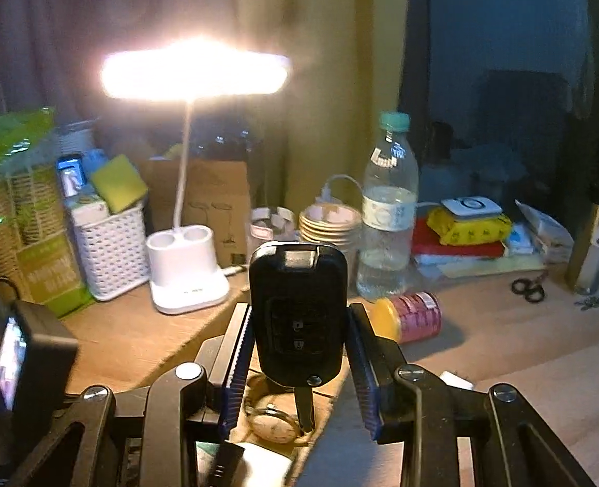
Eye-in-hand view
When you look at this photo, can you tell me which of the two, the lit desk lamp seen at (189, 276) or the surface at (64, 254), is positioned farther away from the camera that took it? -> The lit desk lamp seen at (189, 276) is more distant.
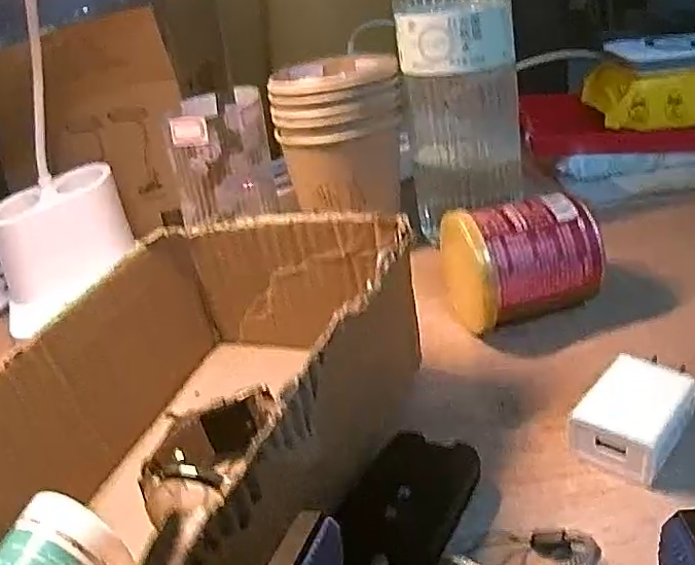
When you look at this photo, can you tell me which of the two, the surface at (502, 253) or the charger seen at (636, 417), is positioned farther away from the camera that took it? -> The surface at (502, 253) is more distant.
